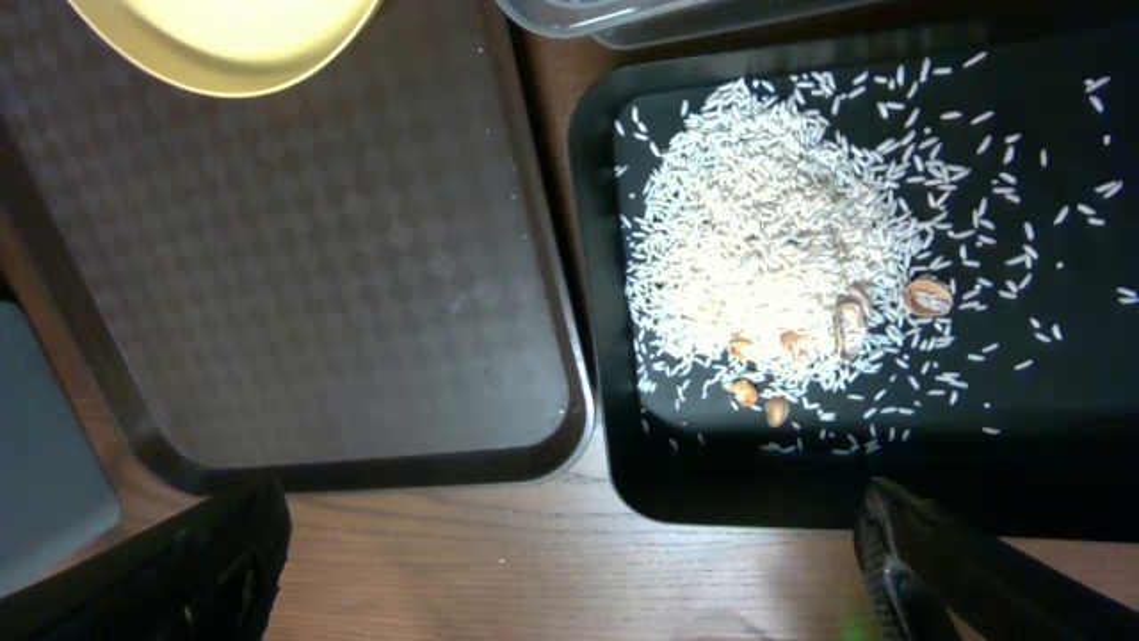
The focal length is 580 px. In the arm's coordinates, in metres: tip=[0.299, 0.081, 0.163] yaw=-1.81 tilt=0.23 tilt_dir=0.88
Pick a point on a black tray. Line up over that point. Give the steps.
Black tray: pixel (1038, 481)
Where the gripper would land: (647, 273)
Error right in the picture ≈ 0.167 m
Error up in the picture ≈ -0.079 m
Picture right, in the arm's axes = (cos(yaw), sin(yaw)) = (cos(-1.81), sin(-1.81)) = (-0.237, -0.972)
Picture up, in the arm's axes = (-sin(yaw), cos(yaw)) = (0.972, -0.237)
Move = error right * picture right + error up * picture up = 0.167 * (-0.237, -0.972) + (-0.079) * (0.972, -0.237) = (-0.116, -0.144) m
New position = tip + move = (0.299, 0.081) + (-0.116, -0.144) = (0.183, -0.063) m
Length of the move = sqrt((-0.116)^2 + (-0.144)^2) = 0.185 m
Lined up before the move (within 0.02 m)? 0.185 >= 0.02, so no
